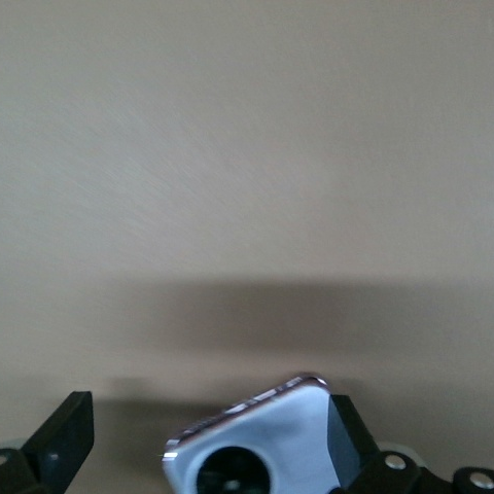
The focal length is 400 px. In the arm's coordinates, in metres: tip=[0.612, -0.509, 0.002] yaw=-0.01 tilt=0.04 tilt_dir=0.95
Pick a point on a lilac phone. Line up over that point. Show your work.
Lilac phone: at (259, 443)
Going straight down, the gripper lands at: (213, 387)
Offset right in the image ≈ 0.019 m
Offset up in the image ≈ -0.020 m
Image right, in the arm's axes = (cos(yaw), sin(yaw)) = (cos(-0.01), sin(-0.01)) = (1.000, -0.010)
Image up, in the arm's axes = (-sin(yaw), cos(yaw)) = (0.010, 1.000)
Move = offset right × image right + offset up × image up = 0.019 × (1.000, -0.010) + (-0.020) × (0.010, 1.000) = (0.019, -0.020) m
Target = tip + move = (0.612, -0.509) + (0.019, -0.020) = (0.631, -0.529) m
Length of the move = √(0.019² + (-0.020)²) = 0.028 m
Lined up before the move (within 0.02 m)? 0.028 ≥ 0.02, so no
